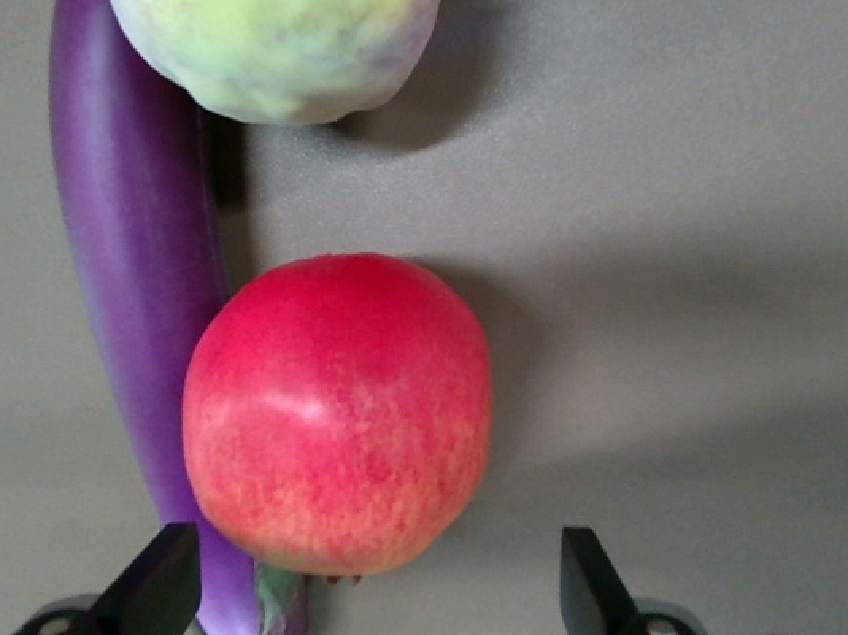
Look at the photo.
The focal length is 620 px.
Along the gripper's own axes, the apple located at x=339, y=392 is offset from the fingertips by 7mm left, 49mm up and 36mm back.
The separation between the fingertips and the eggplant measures 124mm.
